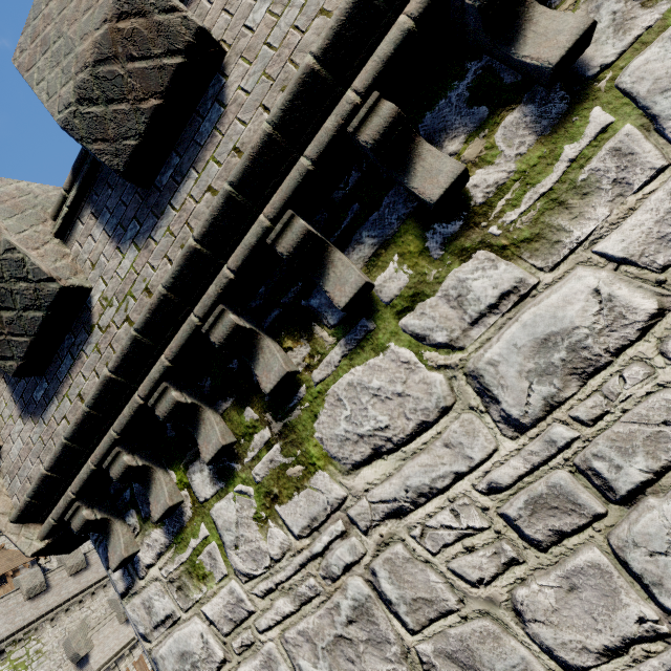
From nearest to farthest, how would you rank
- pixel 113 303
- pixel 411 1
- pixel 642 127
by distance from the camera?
pixel 642 127
pixel 411 1
pixel 113 303

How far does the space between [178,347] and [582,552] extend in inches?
132

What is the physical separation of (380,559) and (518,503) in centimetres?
115

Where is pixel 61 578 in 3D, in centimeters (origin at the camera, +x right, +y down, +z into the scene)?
(-2357, 2087, 2884)

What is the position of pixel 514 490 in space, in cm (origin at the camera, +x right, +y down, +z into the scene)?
(120, 104, 226)

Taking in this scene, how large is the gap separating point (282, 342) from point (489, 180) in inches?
80.9

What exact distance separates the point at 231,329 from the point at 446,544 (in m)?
2.36

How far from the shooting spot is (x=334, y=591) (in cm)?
281

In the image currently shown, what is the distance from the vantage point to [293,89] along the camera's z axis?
2406 mm

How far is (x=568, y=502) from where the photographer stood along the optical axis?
213 cm

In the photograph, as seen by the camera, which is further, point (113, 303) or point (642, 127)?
point (113, 303)

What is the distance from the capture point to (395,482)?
2.60 m

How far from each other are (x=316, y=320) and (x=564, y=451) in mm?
2002

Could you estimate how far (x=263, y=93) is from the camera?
258 cm

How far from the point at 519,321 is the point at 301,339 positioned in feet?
5.58

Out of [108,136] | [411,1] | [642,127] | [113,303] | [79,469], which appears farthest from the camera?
[79,469]

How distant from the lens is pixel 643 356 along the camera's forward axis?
198 centimetres

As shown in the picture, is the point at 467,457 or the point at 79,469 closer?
the point at 467,457

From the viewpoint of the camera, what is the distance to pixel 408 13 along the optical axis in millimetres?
2178

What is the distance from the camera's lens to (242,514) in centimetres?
323

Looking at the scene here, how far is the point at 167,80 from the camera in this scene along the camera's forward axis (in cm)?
263

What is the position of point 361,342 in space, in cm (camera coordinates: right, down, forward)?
(21, 6, 273)

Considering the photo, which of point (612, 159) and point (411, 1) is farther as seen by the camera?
point (411, 1)
